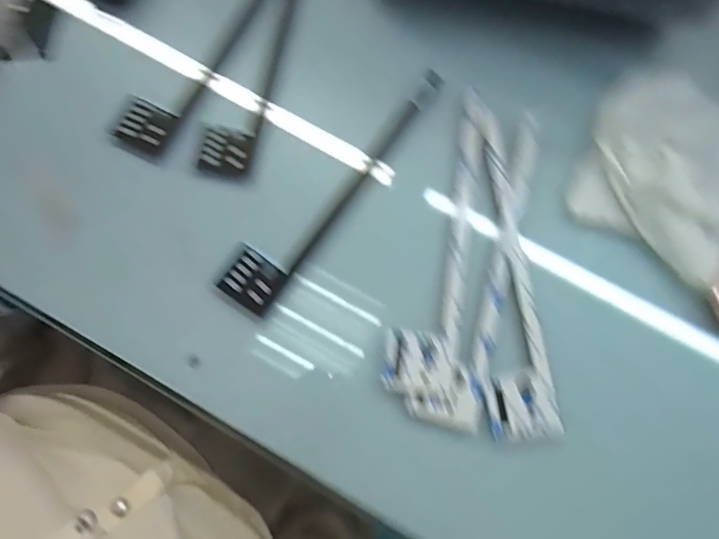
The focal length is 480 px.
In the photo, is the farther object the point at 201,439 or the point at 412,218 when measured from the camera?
the point at 201,439

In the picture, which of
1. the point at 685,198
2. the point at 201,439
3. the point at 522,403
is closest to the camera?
the point at 522,403

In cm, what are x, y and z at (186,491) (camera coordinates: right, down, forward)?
(-12.7, 16.3, 34.9)

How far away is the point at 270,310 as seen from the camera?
1.022 feet

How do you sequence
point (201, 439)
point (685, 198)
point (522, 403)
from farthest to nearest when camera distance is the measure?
1. point (201, 439)
2. point (685, 198)
3. point (522, 403)

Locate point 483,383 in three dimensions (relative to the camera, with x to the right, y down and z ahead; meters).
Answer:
(0.079, 0.073, 0.312)

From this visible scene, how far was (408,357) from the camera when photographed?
311 millimetres

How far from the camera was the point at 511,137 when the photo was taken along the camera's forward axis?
0.356 metres

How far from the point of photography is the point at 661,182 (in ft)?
1.126

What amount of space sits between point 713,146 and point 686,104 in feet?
0.116

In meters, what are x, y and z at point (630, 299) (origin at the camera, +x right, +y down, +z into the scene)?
(0.191, 0.021, 0.346)

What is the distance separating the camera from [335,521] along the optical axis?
1.383 feet

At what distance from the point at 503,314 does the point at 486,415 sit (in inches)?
2.62

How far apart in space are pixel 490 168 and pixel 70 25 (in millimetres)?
326

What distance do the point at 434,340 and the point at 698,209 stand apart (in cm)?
20.7

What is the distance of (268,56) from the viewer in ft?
1.196

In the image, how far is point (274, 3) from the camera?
37.0 centimetres

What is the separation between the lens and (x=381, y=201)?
13.15 inches

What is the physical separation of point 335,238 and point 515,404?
0.159 metres

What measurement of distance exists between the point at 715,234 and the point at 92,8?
47.6cm

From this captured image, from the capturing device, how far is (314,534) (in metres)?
0.406

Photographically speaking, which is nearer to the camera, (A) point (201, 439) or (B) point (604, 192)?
(B) point (604, 192)

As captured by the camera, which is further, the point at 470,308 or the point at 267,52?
the point at 267,52
